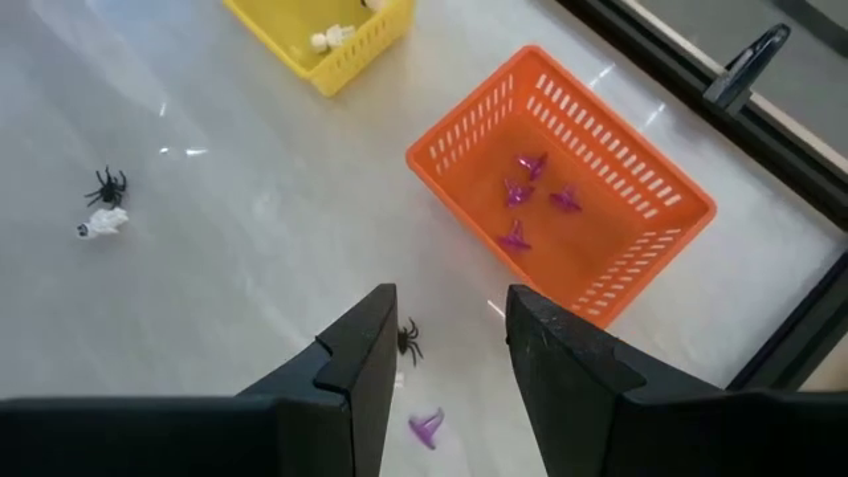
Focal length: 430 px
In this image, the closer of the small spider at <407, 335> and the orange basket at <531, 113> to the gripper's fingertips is the small spider.
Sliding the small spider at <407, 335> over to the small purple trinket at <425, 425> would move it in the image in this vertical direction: down.
